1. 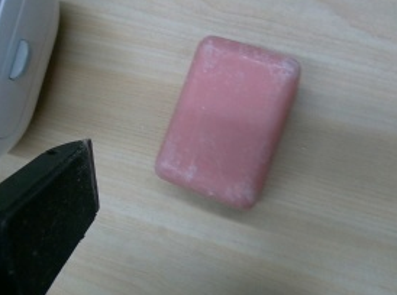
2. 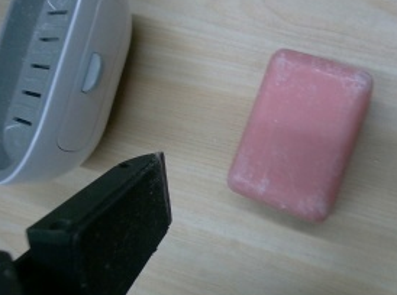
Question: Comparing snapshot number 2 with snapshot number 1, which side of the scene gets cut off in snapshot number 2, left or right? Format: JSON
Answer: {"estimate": "right"}

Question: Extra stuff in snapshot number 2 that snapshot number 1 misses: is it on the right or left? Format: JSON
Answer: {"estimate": "left"}

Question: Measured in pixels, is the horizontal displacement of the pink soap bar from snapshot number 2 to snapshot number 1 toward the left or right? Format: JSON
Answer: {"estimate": "left"}

